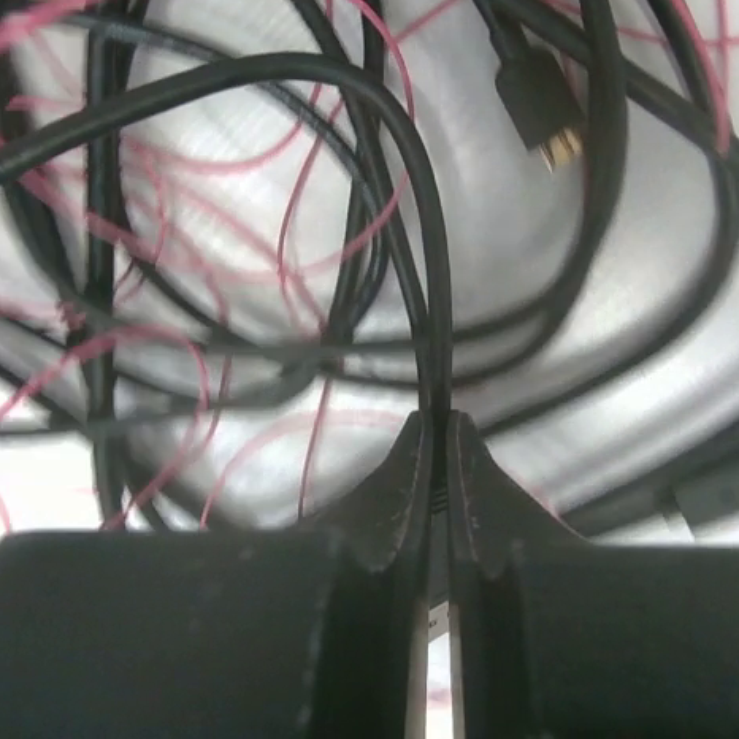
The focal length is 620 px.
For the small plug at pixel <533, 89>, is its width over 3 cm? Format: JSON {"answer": false}
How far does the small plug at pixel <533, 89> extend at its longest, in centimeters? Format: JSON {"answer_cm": 2.8}
